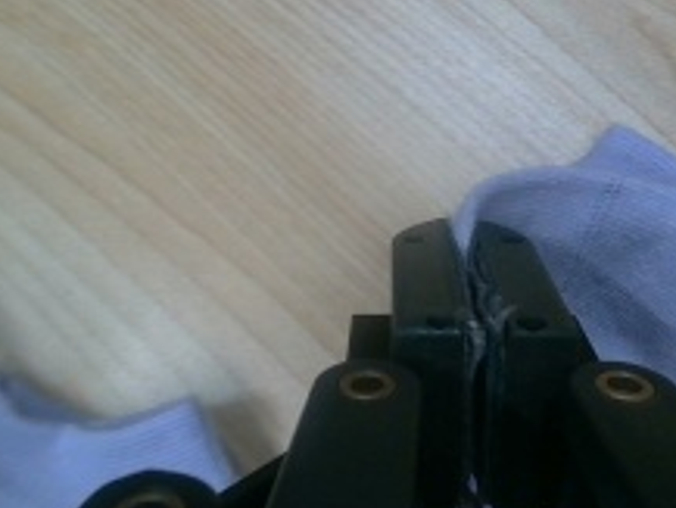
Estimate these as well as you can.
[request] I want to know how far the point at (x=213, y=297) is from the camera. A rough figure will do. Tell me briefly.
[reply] The camera sees the point at (x=213, y=297) at a depth of 15 centimeters.
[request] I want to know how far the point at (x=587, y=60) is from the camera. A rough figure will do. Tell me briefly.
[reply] The camera sees the point at (x=587, y=60) at a depth of 15 centimeters.
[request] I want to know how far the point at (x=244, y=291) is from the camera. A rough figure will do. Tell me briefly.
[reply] The camera sees the point at (x=244, y=291) at a depth of 15 centimeters.
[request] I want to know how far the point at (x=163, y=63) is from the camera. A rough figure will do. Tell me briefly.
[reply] The camera sees the point at (x=163, y=63) at a depth of 17 centimeters.
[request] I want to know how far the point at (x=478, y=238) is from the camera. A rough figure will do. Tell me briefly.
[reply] The camera sees the point at (x=478, y=238) at a depth of 11 centimeters.
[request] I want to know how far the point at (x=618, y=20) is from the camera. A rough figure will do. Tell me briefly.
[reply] The camera sees the point at (x=618, y=20) at a depth of 15 centimeters.
